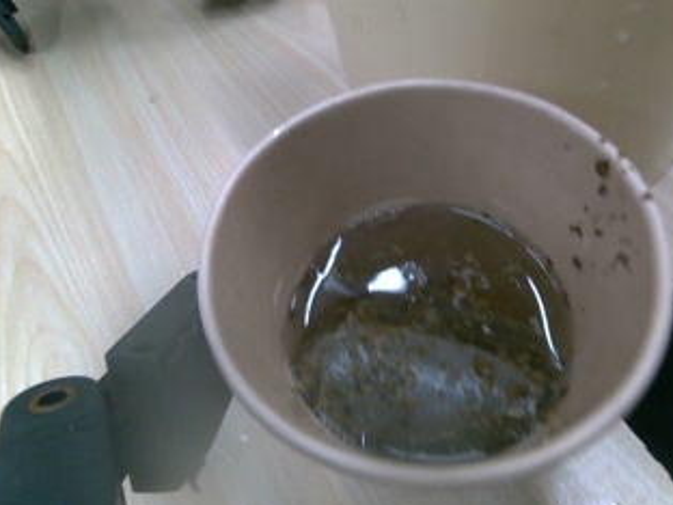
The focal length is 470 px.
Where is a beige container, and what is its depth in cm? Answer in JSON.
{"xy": [630, 59], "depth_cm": 10.9}
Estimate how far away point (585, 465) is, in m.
0.127
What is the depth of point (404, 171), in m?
0.093
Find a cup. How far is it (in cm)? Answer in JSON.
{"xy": [469, 145], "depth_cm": 10.1}
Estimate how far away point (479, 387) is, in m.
0.091
